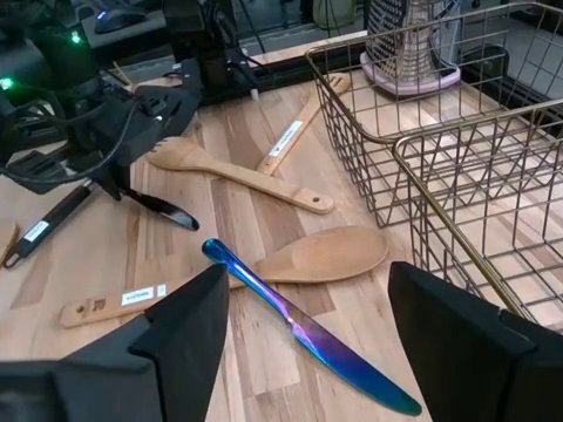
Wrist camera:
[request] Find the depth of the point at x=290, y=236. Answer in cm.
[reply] Close to 38.6 cm.
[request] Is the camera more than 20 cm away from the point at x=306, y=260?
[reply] Yep.
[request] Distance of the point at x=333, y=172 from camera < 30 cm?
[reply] Nope.
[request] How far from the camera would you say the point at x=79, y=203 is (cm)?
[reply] It's about 46.8 cm away.
